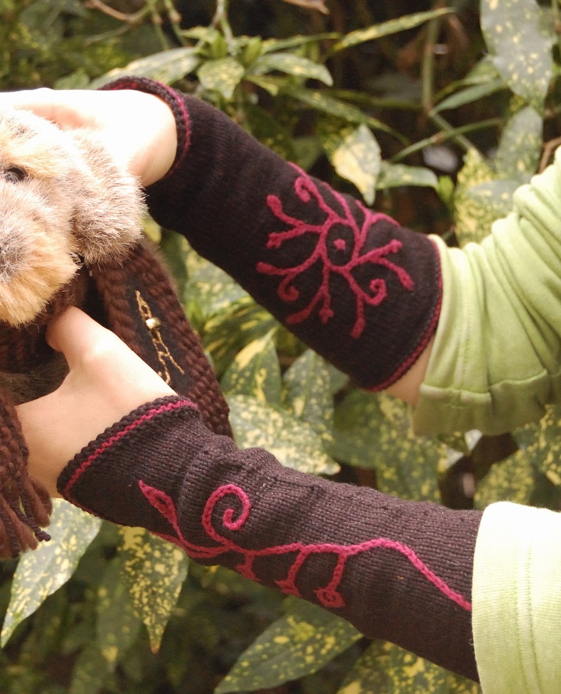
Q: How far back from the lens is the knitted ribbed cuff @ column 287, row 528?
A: 55.5 centimetres.
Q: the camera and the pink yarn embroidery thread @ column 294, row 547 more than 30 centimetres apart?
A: Yes.
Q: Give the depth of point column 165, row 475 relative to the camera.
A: 55.2 centimetres.
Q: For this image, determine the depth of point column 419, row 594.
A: 54.2 centimetres.
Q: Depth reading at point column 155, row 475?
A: 55.2 centimetres.
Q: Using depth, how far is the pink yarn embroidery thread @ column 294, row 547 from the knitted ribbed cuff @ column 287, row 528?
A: 0.9 centimetres.
